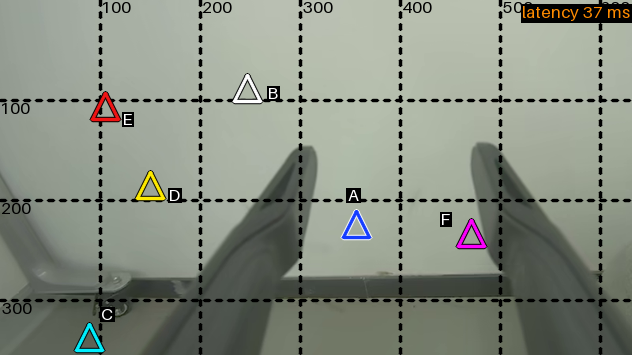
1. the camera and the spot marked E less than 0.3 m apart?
No.
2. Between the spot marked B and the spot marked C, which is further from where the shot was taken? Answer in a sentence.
For the spot marked C versus the spot marked B, the deeper object is the spot marked C.
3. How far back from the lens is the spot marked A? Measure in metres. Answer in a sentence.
Along the camera's viewing axis, the spot marked A is 0.64 m out.
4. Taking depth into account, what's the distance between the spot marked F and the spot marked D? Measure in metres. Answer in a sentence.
From the spot marked F to the spot marked D it is 0.54 m.
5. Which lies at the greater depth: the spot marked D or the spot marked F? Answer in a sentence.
Checking the spot marked D against the spot marked F, the farther from the camera turns out to be the spot marked D.
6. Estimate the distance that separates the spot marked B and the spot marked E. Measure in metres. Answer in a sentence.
The straight-line distance between the spot marked B and the spot marked E is 0.24 m.
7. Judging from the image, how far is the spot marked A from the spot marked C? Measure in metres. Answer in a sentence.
Measured point to point, the spot marked A and the spot marked C are 0.55 m apart.
